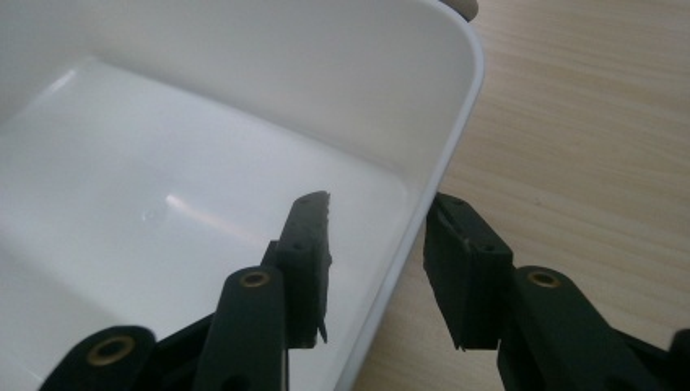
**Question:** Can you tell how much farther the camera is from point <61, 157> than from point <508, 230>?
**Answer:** 31 millimeters

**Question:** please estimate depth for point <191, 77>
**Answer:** 227 millimeters

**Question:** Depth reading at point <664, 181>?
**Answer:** 194 millimeters

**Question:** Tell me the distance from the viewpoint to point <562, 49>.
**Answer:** 243 millimeters

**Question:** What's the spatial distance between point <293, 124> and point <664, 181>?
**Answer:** 211 millimeters

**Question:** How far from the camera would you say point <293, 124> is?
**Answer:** 211 millimeters

